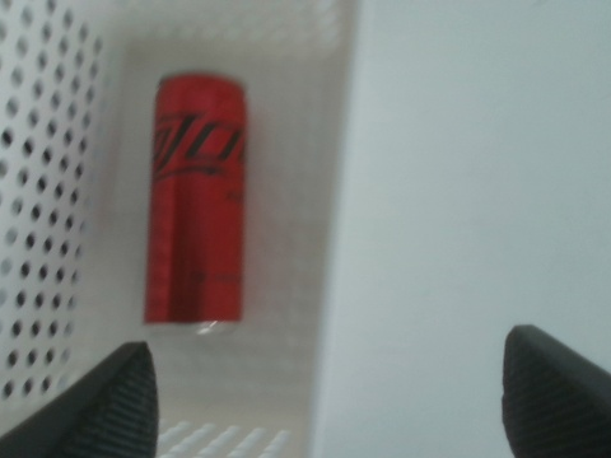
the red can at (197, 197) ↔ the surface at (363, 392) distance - 6 inches
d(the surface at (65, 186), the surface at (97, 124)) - 2 inches
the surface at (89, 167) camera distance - 14 inches
